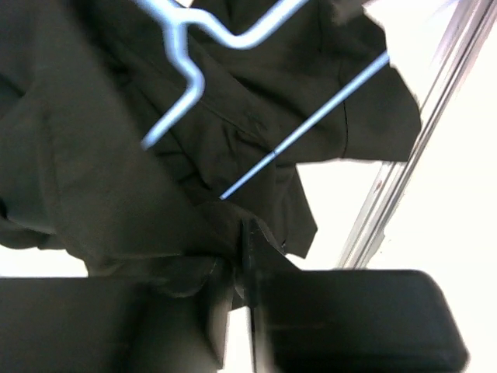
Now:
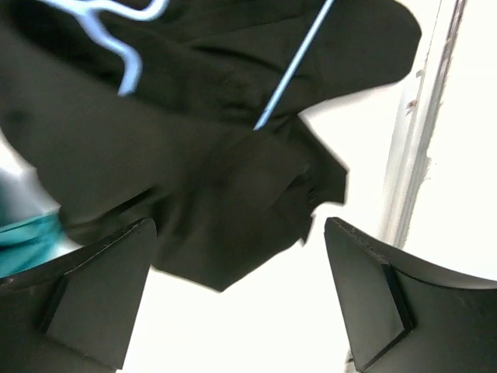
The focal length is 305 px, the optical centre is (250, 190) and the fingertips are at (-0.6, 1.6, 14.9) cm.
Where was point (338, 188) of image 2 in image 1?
[305, 243]
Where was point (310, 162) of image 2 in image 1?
[288, 212]
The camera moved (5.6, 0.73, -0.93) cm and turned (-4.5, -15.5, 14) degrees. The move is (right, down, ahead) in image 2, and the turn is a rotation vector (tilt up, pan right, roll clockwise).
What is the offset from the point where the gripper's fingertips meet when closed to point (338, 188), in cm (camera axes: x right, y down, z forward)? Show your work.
In image 1: (305, 243)
Lens distortion: small
Without the rotation = (305, 243) rotated by (4.5, 15.5, -14) degrees = (405, 196)
Disparity in x = 405 − 338 = 67 px
Pixels from centre = 405 − 250 = 155 px
Depth = (focal length × move right − pixels from centre × move ahead) / disparity = (305 × 5.6 − 155 × (-0.93)) / 67 = (1708 − (-144.15)) / 67 = 1852.15 / 67 = 27.6 cm
Right of the camera = (x − centre x) × depth / focal length = (338 − 250) × 27.6 / 305 = 8.0 cm
Down from the camera = (y − centre y) × depth / focal length = (188 − 190) × 27.6 / 305 = -0.2 cm
Offset = (right, down, depth) − fingertips = (8.0, -0.2, 27.6) − (-0.6, 1.6, 14.9) = (8.6, -1.8, 12.7) cm
Between the fingers? no
